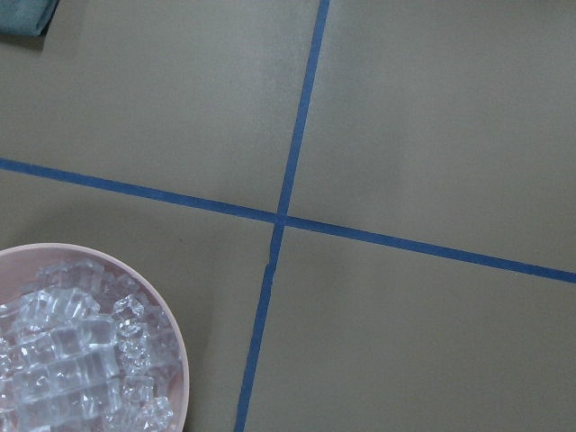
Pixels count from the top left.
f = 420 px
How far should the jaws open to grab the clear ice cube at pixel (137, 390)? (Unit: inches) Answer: roughly 0.9 inches
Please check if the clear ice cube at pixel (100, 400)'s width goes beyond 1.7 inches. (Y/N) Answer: N
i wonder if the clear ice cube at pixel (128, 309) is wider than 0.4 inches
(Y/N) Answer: Y
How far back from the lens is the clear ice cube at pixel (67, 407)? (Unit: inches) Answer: roughly 12.6 inches
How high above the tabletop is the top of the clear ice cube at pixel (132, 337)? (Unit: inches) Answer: roughly 2.3 inches
